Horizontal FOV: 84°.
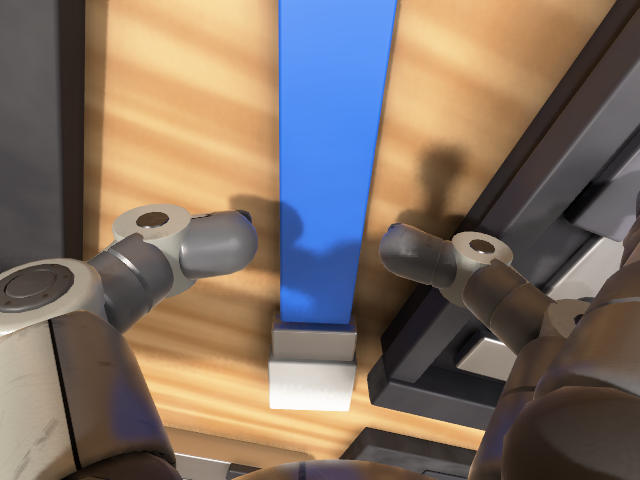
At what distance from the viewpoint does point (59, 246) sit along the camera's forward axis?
0.189m

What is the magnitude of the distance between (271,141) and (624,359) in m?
0.158

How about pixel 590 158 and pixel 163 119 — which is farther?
pixel 163 119

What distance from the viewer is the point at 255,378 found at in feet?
0.932

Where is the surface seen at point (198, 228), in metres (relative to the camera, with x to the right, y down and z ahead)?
(-0.043, -0.004, 0.126)

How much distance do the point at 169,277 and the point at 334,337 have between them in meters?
0.133

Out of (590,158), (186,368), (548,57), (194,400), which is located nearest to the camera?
(590,158)

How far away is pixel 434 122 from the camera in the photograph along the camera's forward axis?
0.172 meters

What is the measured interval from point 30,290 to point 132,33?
11.9 centimetres

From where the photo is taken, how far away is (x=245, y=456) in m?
0.327

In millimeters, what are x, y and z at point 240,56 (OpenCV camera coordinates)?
(-35, -81, 156)

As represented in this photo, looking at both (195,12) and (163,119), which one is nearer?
(195,12)

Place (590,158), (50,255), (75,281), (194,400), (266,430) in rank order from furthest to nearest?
(266,430) > (194,400) > (50,255) > (590,158) > (75,281)

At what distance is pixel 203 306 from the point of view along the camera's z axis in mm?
240

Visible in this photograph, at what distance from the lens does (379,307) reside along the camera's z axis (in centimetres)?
24.0

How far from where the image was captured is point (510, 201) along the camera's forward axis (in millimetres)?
153

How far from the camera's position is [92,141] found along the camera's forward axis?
6.99 inches

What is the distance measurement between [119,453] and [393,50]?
0.165m

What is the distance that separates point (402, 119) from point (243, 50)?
7.9cm

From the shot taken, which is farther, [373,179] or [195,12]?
[373,179]

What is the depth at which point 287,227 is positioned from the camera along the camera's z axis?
0.619 ft

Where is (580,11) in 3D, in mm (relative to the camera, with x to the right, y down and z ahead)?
(107, -94, 146)
